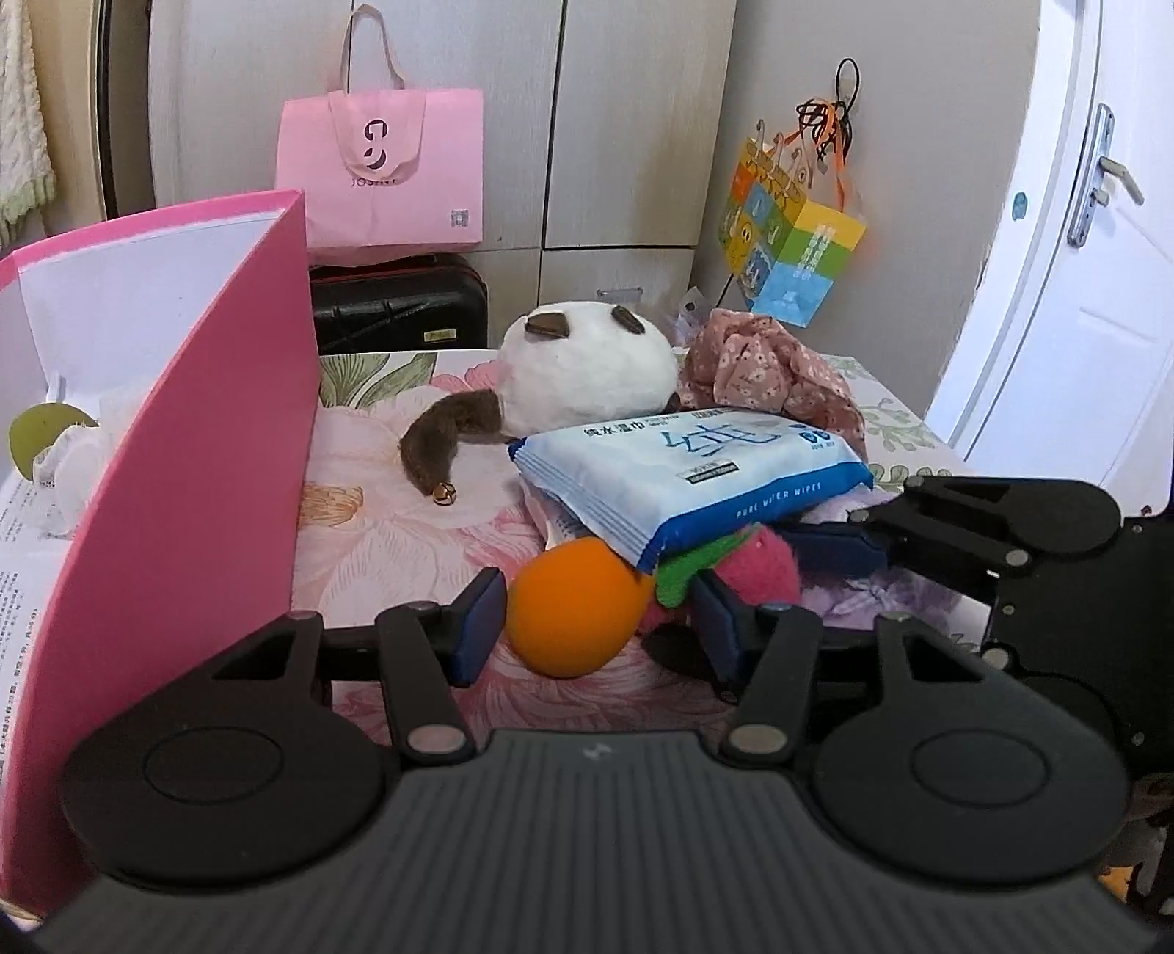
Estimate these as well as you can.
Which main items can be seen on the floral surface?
The floral surface holds a white and brown plush toy, a pack of wipes, an orange rounded object, a pink and green fuzzy item, a pink patterned fabric item, a lilac fluffy item and a pink folder-like object.
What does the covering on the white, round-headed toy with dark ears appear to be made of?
It appears to be made of soft, fluffy plush fabric.
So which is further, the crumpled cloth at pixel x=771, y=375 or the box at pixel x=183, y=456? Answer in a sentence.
The crumpled cloth is further away.
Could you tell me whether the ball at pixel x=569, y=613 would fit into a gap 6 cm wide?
yes
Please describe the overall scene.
The photo shows an indoor room in which black gripper jaws reach over a surface with a floral covering that holds an assortment of soft and packaged items. A pink folder-like object stands on the left, while pale cabinets and a pink bag are visible behind. A colourful bag hangs on the wall near a white door on the right.
